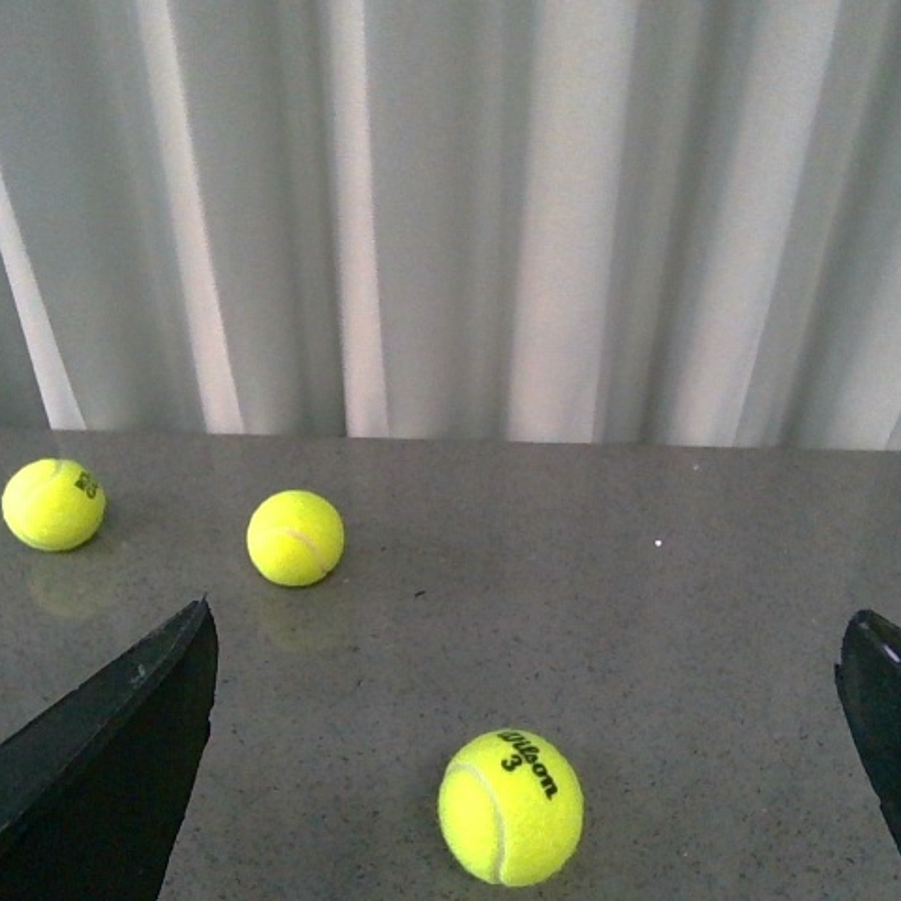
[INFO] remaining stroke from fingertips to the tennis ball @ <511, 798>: 0.131 metres.
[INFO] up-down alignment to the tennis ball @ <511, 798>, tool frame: 0.221 metres down.
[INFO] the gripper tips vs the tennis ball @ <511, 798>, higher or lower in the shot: Higher.
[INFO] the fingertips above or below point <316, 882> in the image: Above.
